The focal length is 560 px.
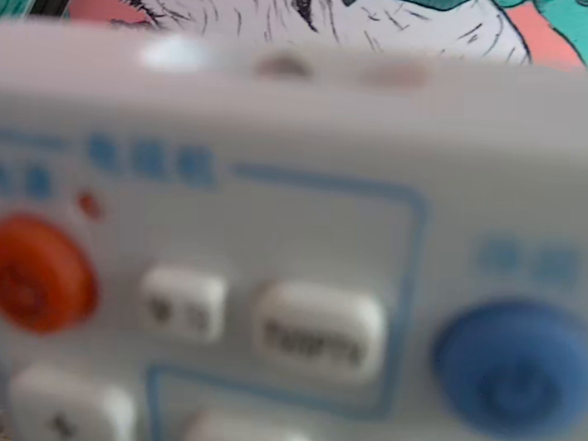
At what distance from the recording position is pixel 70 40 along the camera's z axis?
1.47 inches

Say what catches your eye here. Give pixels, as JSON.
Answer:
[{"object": "remote control", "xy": [301, 419]}]

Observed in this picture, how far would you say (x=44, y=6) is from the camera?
81.2 cm

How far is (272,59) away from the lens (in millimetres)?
38

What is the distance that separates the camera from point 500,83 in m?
0.03
